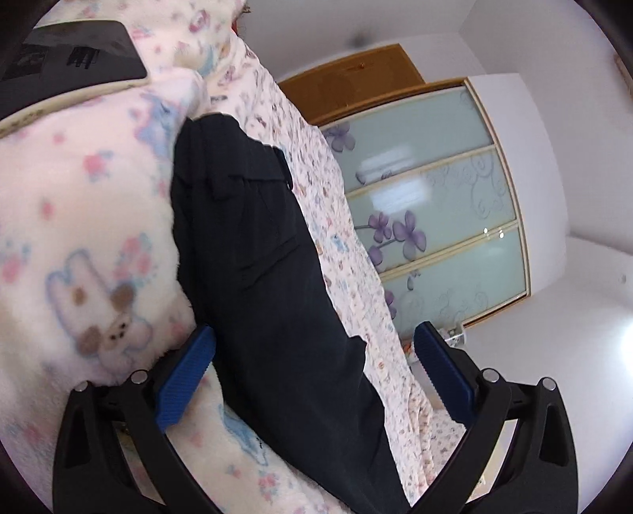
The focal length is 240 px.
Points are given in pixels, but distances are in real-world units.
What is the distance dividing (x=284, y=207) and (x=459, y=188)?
2376 mm

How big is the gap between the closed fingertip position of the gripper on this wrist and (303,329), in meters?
0.070

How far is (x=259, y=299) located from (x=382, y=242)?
86.86 inches

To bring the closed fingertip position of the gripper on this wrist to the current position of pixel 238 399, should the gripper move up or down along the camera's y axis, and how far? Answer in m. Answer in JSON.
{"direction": "down", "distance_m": 0.047}

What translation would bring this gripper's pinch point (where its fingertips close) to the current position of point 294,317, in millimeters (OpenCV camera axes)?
(-17, 12, 56)

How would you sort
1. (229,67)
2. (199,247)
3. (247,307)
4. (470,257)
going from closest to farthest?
(199,247) → (247,307) → (229,67) → (470,257)

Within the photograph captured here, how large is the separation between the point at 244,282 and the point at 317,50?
3259 millimetres

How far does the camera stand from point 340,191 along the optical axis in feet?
3.440

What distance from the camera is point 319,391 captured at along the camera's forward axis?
0.178 m

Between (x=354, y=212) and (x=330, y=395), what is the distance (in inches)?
84.69

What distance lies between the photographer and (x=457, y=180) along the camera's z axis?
78.35 inches

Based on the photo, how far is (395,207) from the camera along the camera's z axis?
2.163 m

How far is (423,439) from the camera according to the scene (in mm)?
933

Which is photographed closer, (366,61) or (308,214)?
(308,214)

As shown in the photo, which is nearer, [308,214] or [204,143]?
[204,143]

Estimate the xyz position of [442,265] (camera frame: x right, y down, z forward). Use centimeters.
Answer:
(125.0, 6.8, 217.8)

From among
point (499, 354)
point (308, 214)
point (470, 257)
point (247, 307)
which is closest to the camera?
point (247, 307)

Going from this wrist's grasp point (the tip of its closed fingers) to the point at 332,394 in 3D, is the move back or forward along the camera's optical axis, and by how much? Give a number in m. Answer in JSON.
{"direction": "forward", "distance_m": 0.063}

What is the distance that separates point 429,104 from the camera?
1.890m

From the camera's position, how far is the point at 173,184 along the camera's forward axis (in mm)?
107

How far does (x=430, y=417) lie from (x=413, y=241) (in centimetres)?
157.5

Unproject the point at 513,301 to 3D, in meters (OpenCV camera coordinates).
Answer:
(2.268, 0.502, 2.081)

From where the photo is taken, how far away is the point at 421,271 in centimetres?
223.0

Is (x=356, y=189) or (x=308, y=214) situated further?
(x=356, y=189)

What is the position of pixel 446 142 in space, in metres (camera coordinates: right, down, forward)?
(1.276, -1.134, 1.938)

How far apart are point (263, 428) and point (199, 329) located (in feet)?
0.259

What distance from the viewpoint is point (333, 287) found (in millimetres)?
465
